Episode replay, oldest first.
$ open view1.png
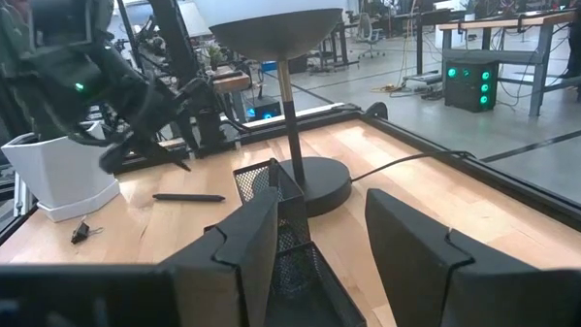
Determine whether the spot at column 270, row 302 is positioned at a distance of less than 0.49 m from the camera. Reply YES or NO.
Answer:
YES.
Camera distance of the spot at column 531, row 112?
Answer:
Approx. 2.89 m.
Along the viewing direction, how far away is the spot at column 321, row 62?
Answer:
Approx. 4.93 m.
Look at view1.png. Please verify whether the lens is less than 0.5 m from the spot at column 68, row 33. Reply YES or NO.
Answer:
YES.
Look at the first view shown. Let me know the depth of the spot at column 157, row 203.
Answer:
Approx. 0.57 m.
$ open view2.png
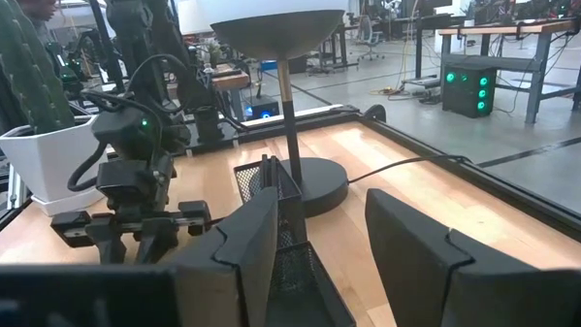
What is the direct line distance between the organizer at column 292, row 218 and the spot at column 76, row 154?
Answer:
Approx. 0.44 m.
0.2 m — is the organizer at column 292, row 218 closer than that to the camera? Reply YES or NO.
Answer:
NO.
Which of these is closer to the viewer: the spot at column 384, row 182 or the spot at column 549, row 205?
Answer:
The spot at column 549, row 205.
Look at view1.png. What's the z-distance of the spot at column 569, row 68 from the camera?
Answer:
Approx. 3.05 m.
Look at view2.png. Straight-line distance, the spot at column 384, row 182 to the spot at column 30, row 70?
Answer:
Approx. 0.59 m.
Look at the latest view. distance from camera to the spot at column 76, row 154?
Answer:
Approx. 0.54 m.
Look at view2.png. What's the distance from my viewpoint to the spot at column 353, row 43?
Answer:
Approx. 4.88 m.
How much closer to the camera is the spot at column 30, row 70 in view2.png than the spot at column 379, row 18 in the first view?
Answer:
3.99 m.
